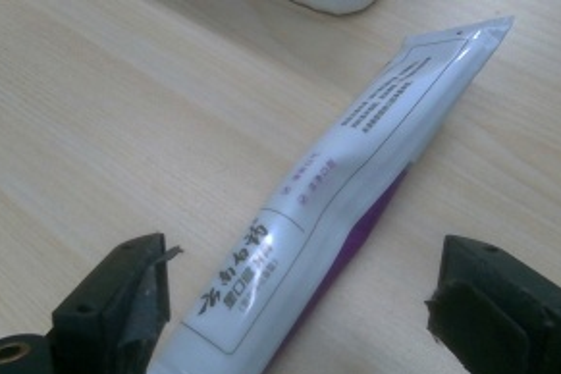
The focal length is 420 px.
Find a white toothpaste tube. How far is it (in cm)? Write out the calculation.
Location: (307, 232)
Opposite edges: (274, 194), (352, 251)
Span in pixels = √((352 - 274)² + (251 - 194)²) = 97 px
Physical span ≈ 3.3 cm
Depth = focal length · physical span / span in pixels = 420 · 3.3 / 97 = 14.3 cm
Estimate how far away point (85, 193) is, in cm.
17.0
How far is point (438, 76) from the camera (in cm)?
15.0
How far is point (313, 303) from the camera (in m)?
0.135
